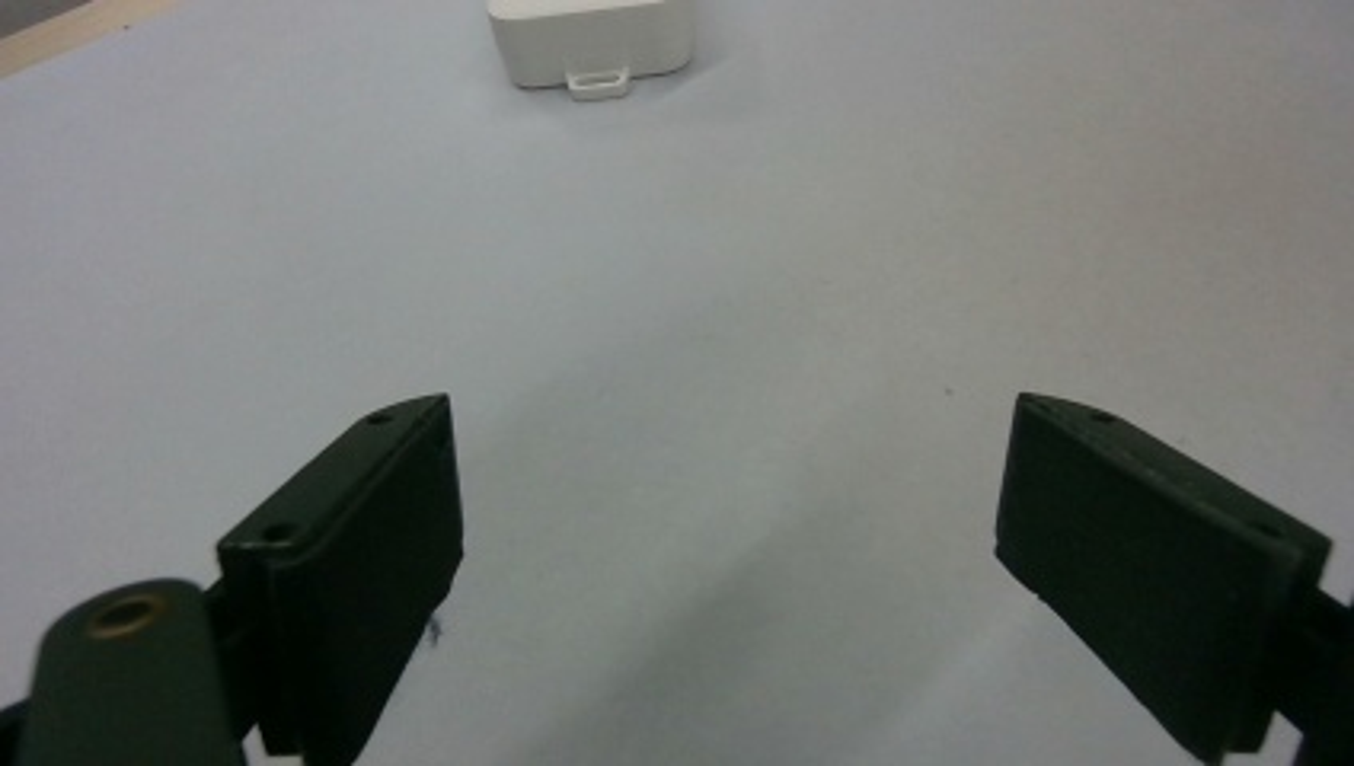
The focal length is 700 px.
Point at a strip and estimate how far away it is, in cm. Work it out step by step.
Position in the image: (589, 39)
Edges: (499, 49), (691, 49)
Size in the image = 691 - 499 = 192 px
Physical size ≈ 6.9 cm
Depth = focal length × physical size / size in the image = 700 × 6.9 / 192 = 25.2 cm
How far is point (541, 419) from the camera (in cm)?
18.5
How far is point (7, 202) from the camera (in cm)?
25.5
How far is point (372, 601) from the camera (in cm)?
7.1
